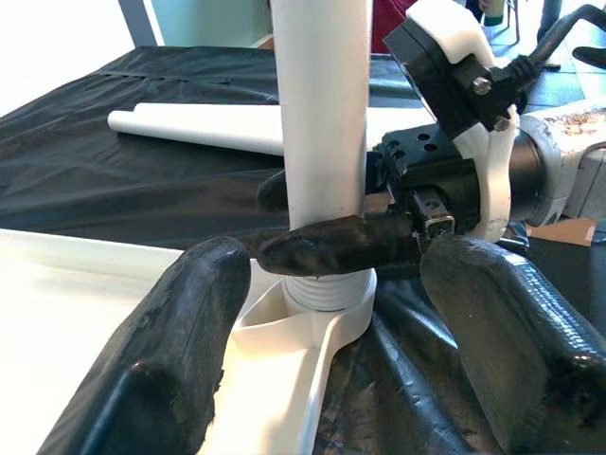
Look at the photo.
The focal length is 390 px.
| closest between the spot at pixel (x=325, y=65) and the spot at pixel (x=497, y=353) | the spot at pixel (x=497, y=353) |
| the spot at pixel (x=68, y=167) or the spot at pixel (x=117, y=104) in front | the spot at pixel (x=68, y=167) |
| less depth (the spot at pixel (x=537, y=59) vs the spot at pixel (x=304, y=318)) | the spot at pixel (x=537, y=59) |
| the spot at pixel (x=68, y=167) distance from the spot at pixel (x=325, y=65) | 13.9 inches |
| Euclidean the spot at pixel (x=537, y=59)–the spot at pixel (x=304, y=318) | 5.7 inches |
| the spot at pixel (x=497, y=353)–the spot at pixel (x=304, y=73) distance | 4.1 inches |
